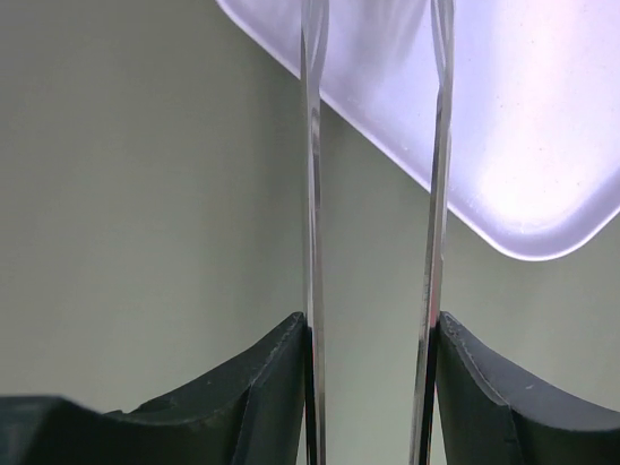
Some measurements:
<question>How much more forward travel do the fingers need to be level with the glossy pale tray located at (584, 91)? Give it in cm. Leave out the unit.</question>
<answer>11.0</answer>
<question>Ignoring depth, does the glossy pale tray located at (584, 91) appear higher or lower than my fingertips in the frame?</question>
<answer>higher</answer>
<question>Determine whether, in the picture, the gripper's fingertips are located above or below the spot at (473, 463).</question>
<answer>above</answer>
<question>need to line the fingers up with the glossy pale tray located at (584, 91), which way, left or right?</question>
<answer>right</answer>
